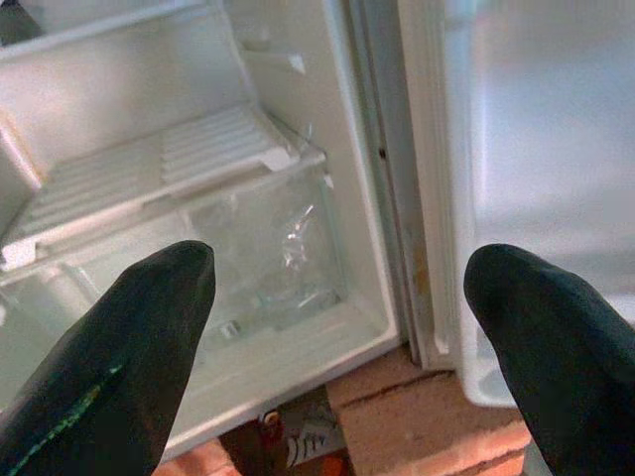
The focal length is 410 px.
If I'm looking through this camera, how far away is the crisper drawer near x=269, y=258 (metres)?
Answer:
0.511 m.
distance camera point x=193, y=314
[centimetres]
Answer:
8.6 cm.
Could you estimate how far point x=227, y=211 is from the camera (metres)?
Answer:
0.459 m.
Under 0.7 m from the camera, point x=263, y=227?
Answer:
Yes.
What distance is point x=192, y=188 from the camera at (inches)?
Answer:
16.5 in.
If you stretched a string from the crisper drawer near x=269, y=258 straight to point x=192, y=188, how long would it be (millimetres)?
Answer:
137 mm.
